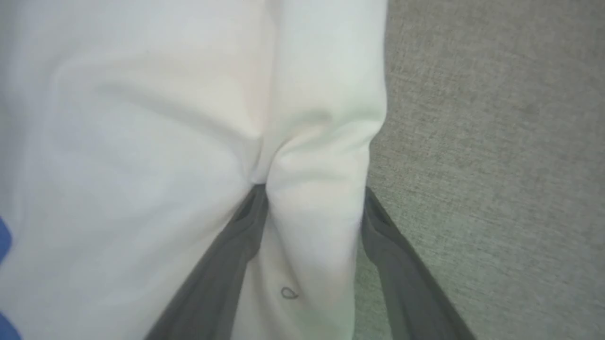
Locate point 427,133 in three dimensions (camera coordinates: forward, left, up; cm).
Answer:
(9.4, -5.1, 1.4)

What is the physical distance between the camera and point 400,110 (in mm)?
94

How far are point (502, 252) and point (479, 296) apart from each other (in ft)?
0.068

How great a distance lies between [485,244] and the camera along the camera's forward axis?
0.095m

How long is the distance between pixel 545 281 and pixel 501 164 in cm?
5.4

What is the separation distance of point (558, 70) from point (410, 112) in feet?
0.216

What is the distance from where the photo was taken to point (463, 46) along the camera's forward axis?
3.65 inches

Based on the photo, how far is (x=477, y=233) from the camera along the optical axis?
0.095 meters

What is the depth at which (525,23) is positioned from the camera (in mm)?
92

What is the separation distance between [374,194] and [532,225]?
0.222 feet

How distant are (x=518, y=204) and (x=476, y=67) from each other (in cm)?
5.9

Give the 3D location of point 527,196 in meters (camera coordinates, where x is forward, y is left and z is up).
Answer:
(0.093, -0.093, -0.011)

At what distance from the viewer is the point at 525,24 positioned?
92 millimetres

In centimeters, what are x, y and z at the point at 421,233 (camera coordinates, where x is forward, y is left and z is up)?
(9.6, -5.0, -2.7)

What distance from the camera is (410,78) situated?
0.094 m

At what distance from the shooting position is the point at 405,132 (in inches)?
3.71

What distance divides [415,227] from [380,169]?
28mm

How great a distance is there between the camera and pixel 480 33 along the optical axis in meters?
0.093
